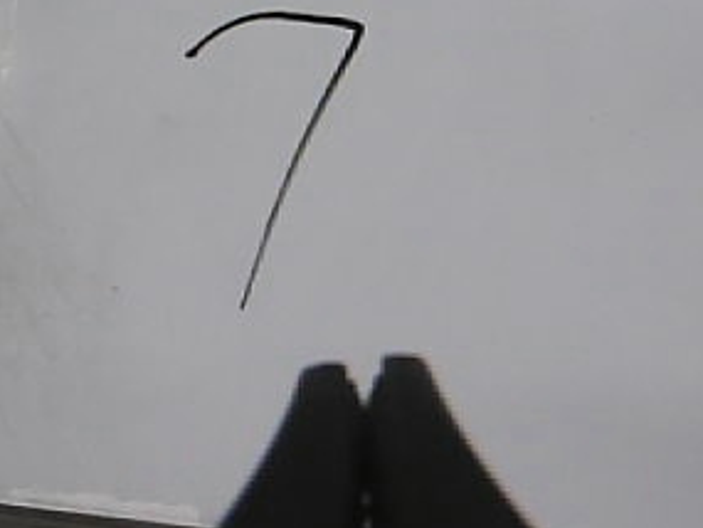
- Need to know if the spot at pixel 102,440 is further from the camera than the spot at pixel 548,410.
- Yes
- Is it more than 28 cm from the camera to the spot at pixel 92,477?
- Yes
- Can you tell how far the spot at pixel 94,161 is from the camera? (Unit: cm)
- About 41.0 cm
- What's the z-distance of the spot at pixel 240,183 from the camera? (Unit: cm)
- About 38.5 cm
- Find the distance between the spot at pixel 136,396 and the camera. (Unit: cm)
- About 38.3 cm
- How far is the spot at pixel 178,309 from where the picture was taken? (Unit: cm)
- About 38.4 cm
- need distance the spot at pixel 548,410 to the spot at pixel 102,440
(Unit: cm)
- About 14.1 cm
